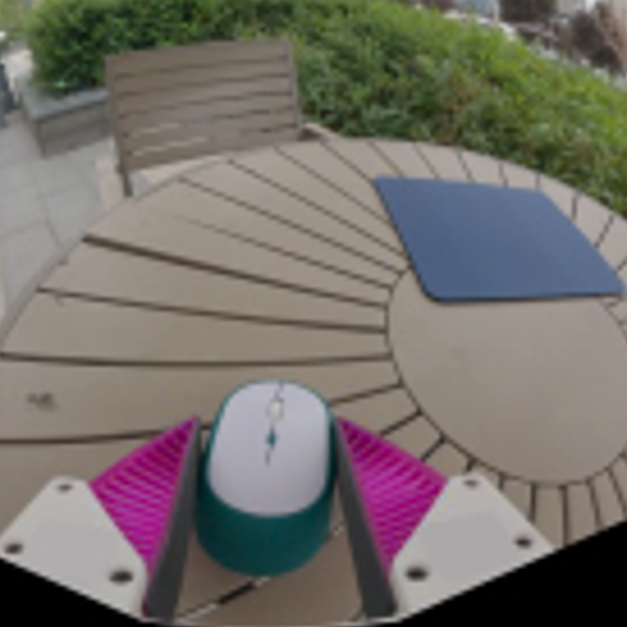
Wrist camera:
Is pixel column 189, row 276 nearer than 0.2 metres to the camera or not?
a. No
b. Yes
a.
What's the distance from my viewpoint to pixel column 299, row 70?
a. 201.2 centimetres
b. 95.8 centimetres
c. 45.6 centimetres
a.
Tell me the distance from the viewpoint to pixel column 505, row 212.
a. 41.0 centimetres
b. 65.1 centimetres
a.
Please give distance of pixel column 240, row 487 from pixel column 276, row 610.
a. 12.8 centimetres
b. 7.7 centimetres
b.
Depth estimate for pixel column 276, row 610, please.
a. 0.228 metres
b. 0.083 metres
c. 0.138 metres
c.
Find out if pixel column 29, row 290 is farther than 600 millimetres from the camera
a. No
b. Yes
a.
